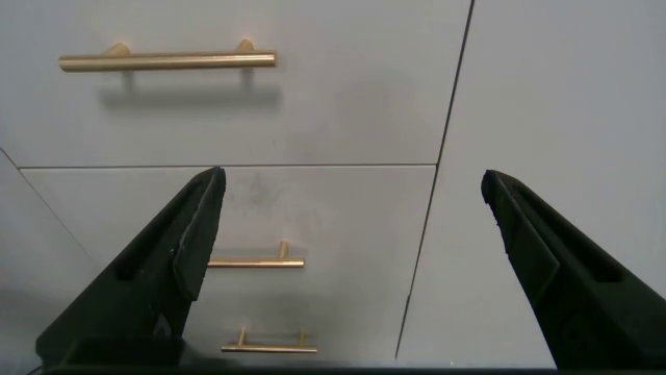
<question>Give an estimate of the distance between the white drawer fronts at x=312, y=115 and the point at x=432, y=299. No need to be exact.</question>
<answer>Roughly 35 cm in a straight line.</answer>
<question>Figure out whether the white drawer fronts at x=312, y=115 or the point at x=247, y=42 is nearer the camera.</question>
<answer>The point at x=247, y=42.</answer>
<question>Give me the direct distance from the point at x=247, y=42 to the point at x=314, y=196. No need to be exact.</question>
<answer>They're about 16 cm apart.</answer>
